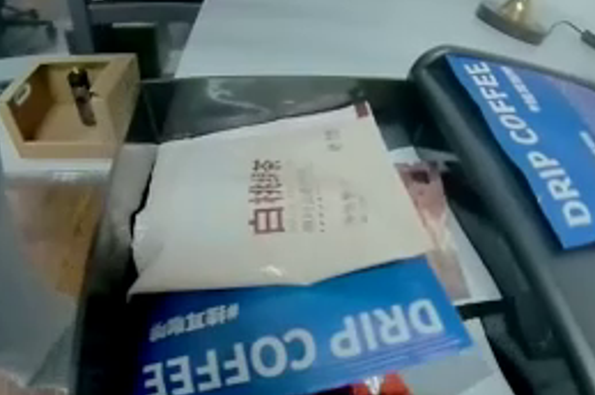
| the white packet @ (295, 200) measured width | 10 cm. |
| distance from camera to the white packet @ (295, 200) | 11 cm. |
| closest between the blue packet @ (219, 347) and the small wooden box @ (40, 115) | The blue packet. |
